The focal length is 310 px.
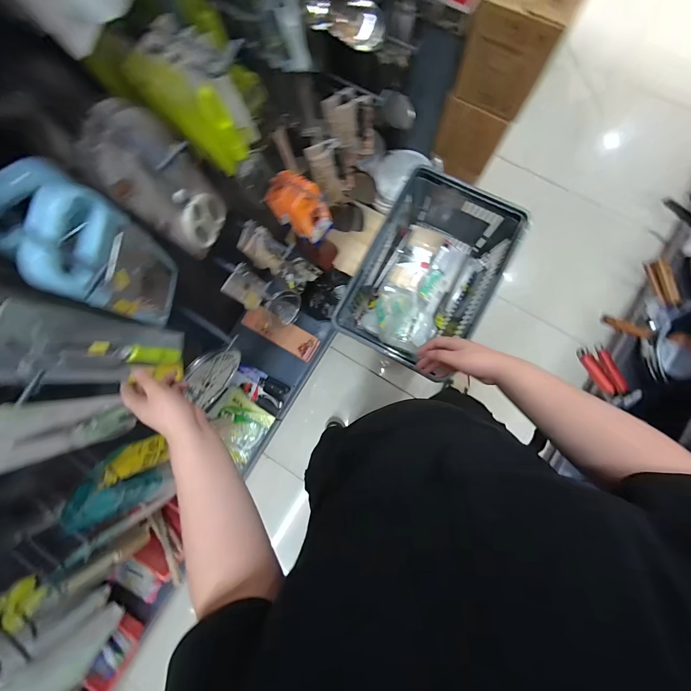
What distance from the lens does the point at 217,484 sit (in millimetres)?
417

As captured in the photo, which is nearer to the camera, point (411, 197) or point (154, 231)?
point (154, 231)

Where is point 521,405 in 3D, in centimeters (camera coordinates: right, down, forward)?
(26.6, 9.1, 46.4)

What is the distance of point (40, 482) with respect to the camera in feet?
3.219

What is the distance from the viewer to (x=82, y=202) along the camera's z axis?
0.368 meters

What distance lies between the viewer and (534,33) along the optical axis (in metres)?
0.718

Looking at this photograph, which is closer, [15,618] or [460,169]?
[15,618]

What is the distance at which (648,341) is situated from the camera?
111.6 cm

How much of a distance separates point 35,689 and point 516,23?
6.402 ft

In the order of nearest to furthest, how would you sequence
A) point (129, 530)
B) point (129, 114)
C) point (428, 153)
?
1. point (129, 114)
2. point (129, 530)
3. point (428, 153)

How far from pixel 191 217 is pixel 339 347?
101.8cm

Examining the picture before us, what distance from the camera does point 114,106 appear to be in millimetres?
348

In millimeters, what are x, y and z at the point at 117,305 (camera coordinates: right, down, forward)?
(-321, -56, 432)

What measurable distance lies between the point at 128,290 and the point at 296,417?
3.700ft

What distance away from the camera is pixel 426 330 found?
3.048 ft

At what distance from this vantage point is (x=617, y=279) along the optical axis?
1519 millimetres

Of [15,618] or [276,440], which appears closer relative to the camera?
[15,618]

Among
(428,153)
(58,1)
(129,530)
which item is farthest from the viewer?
(428,153)

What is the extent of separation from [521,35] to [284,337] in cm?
113.1

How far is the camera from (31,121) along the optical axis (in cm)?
42.0

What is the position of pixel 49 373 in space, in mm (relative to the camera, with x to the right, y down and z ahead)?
(-360, 34, 374)

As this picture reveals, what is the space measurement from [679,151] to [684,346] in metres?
0.877

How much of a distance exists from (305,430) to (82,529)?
0.931 meters
